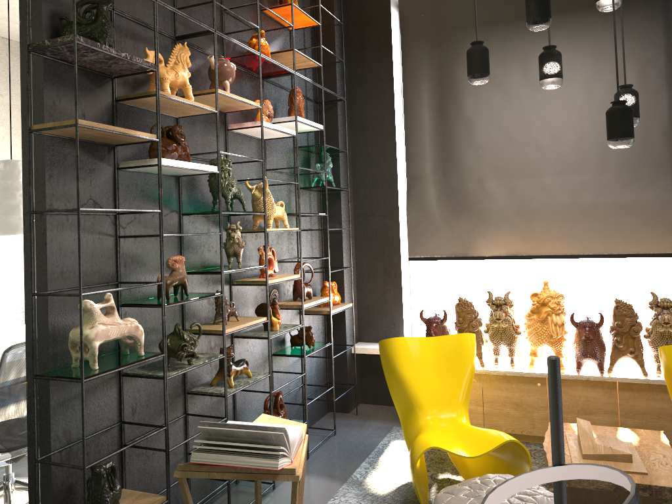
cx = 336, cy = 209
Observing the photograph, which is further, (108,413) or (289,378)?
(289,378)

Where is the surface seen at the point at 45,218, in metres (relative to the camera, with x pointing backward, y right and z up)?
(-2.47, -1.24, -0.04)

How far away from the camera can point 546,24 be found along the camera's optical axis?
2651cm

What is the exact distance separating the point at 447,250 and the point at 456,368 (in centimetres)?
147

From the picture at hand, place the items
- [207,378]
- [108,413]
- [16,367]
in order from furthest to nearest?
1. [207,378]
2. [108,413]
3. [16,367]

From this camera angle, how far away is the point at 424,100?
16.9 feet

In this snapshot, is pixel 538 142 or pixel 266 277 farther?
pixel 538 142

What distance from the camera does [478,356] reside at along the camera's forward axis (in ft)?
14.1

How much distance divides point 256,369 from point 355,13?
10.9ft

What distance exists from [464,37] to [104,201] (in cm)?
345

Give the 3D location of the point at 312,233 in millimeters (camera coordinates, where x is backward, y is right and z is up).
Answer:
(-4949, -204, -199)

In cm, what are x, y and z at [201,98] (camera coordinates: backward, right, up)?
(-336, -78, 65)

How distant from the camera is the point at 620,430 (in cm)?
356

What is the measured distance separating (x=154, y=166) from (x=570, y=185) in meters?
3.35

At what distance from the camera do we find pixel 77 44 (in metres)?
2.37

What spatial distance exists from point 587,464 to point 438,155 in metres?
4.44

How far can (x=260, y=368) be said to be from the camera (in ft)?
13.3

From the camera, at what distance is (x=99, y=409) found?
269 centimetres

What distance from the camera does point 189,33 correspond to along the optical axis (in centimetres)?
329

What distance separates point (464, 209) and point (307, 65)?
1784 millimetres

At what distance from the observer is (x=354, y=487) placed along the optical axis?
3590 millimetres

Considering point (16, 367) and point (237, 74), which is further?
point (237, 74)

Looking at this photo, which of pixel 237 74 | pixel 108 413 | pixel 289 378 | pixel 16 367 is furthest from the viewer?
pixel 289 378
